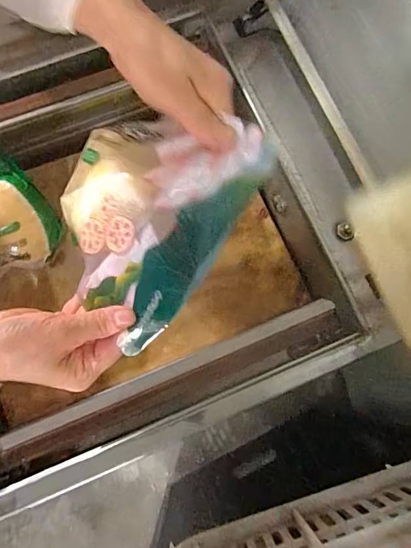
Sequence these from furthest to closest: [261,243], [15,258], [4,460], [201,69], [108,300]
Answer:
[261,243]
[15,258]
[4,460]
[108,300]
[201,69]

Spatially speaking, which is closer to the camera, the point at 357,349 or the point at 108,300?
the point at 108,300

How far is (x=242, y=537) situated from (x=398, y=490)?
150 millimetres

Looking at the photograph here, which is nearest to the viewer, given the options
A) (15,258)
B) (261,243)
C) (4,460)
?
(4,460)

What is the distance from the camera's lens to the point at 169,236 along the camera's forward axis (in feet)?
1.063

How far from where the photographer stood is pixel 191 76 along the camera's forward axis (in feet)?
0.993

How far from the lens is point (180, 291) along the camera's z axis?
319mm

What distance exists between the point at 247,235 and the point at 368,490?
0.969 feet

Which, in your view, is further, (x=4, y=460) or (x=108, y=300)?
(x=4, y=460)

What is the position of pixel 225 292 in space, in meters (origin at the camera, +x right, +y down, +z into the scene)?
(0.024, 0.022, 0.504)

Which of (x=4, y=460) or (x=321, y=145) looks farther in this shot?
(x=321, y=145)

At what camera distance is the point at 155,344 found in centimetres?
48.1

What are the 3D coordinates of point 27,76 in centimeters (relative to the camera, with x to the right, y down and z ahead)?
(-21.5, -23.9, 51.3)

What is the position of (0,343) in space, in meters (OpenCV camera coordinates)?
(-0.146, 0.049, 0.301)

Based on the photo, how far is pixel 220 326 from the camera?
0.497 metres

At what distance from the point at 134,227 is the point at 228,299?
19.7cm

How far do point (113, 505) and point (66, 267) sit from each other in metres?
0.669

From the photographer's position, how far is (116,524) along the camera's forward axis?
0.926m

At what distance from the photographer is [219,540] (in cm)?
38.4

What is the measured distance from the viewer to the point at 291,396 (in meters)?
1.002

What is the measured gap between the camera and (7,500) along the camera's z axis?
0.369 m

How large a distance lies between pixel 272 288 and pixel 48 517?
80.8cm

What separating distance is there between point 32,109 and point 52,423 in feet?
1.118
